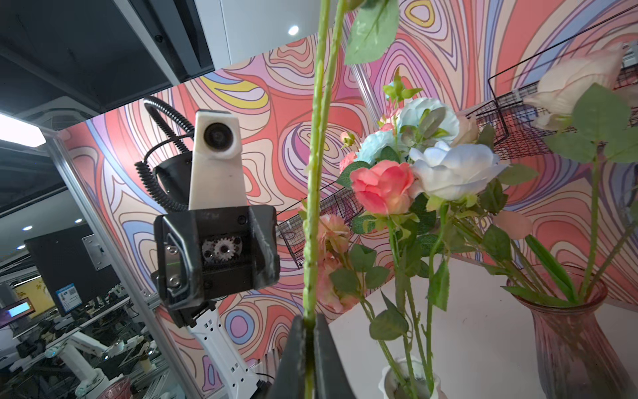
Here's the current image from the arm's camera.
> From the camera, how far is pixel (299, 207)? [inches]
33.7 in
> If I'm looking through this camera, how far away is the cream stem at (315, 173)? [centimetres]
9.8 cm
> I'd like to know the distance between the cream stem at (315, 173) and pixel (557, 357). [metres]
0.485 m
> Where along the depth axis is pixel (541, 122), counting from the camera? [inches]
11.5 in
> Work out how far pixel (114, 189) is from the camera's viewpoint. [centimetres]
71.2 cm
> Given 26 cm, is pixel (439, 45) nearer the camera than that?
no
